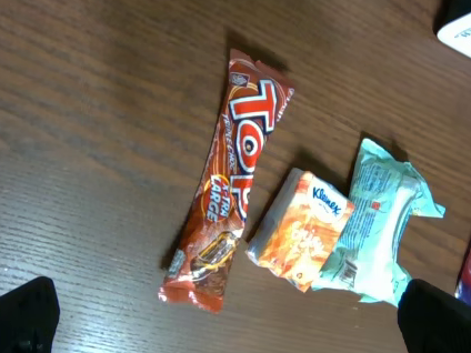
(1) Can you tell me the distance from the gripper's fingers to the red snack packet near [259, 93]? Measure in centimeters. Return JSON.
Solution: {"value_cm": 15.7}
